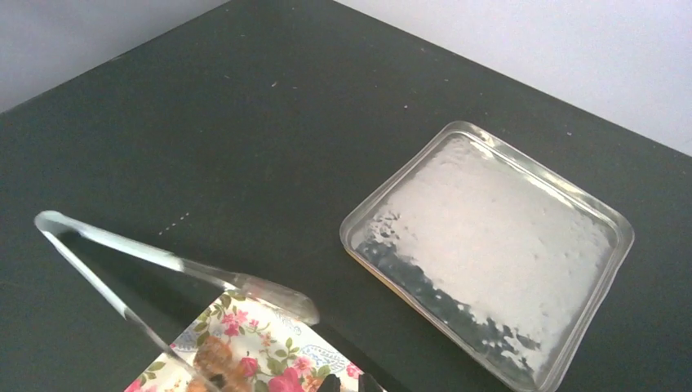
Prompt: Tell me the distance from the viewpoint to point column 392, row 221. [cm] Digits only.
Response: 30.2

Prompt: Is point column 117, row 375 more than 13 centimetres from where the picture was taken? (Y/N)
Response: Y

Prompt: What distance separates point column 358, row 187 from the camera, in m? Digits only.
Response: 0.326

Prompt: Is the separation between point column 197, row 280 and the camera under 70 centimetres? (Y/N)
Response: Y

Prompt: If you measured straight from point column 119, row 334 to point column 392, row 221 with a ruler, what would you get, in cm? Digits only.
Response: 22.3

